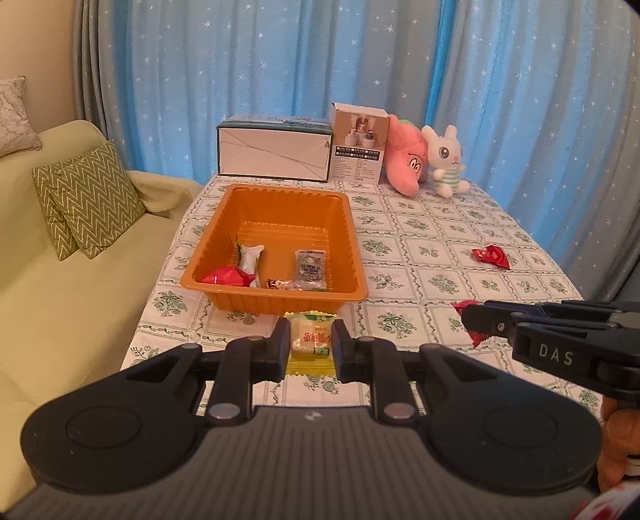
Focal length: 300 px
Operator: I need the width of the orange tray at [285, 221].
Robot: 21.4 centimetres
